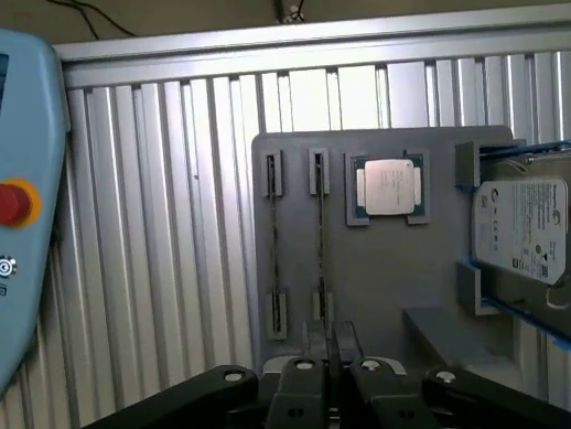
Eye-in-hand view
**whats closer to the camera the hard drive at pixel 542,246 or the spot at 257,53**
It's the hard drive at pixel 542,246.

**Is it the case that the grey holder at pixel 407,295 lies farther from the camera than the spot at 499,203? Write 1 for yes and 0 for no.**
1

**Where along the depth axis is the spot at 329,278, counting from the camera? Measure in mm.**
That's 351 mm.

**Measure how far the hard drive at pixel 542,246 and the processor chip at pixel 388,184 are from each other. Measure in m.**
About 0.118 m, straight-line.

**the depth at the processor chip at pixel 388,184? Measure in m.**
Roughly 0.331 m.

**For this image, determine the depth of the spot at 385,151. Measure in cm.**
That's 34.2 cm.

